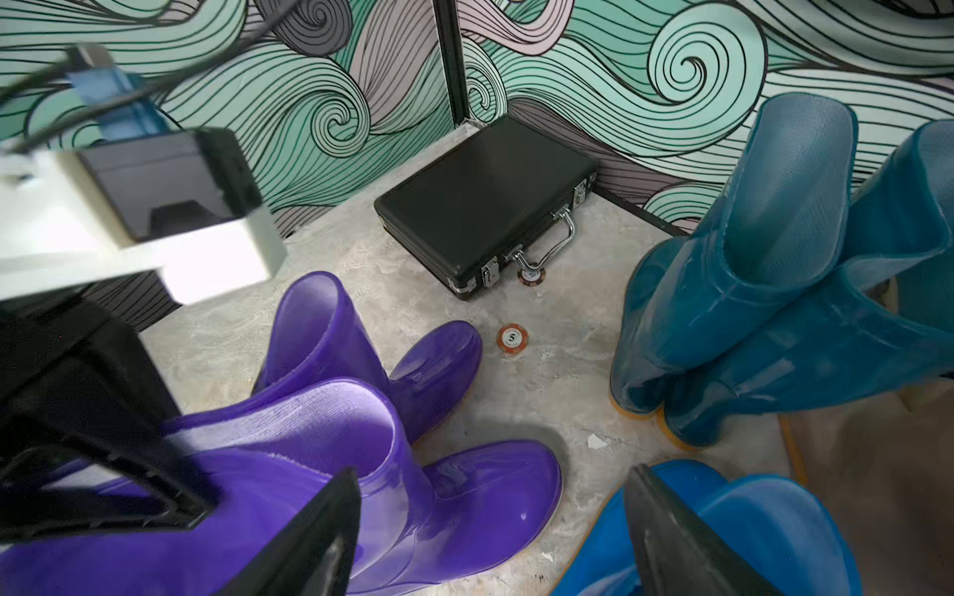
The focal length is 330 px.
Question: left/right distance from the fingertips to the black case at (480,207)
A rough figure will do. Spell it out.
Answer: One centimetre left.

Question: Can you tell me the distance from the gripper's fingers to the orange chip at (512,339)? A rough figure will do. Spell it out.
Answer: Thirty-four centimetres.

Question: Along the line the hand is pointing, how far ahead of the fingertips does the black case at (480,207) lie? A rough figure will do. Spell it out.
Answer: Forty-two centimetres.

